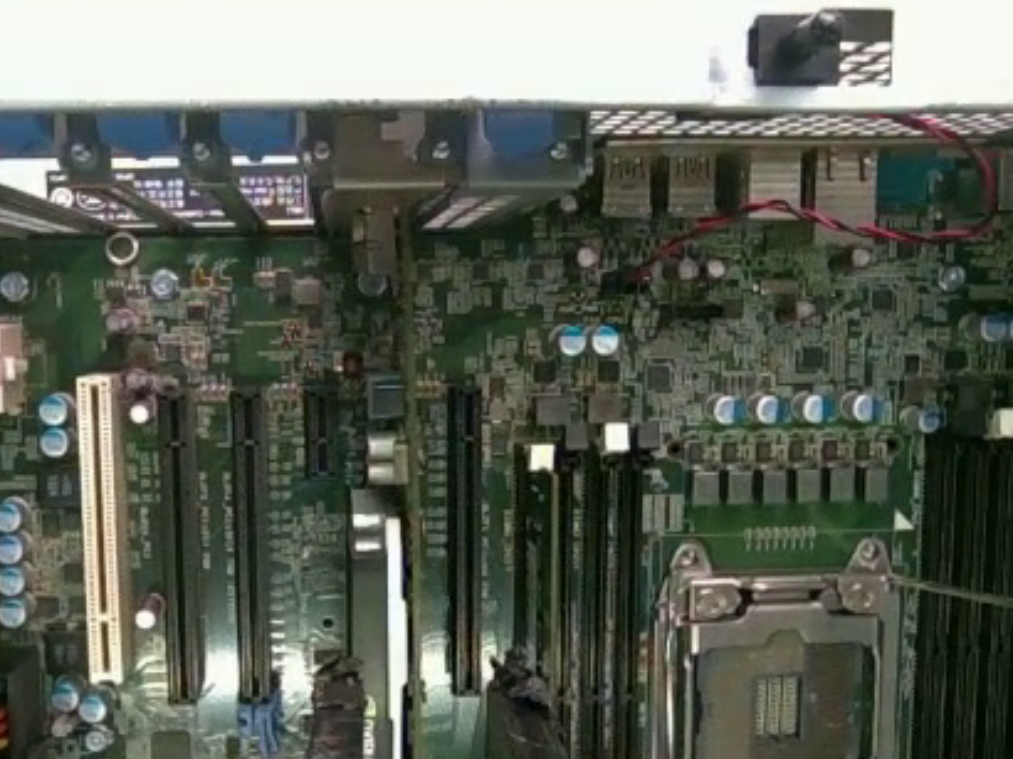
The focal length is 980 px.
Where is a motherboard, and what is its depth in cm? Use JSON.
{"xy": [302, 483], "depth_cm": 28.2}
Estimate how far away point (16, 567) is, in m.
0.274
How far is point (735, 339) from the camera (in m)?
0.284
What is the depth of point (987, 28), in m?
0.129
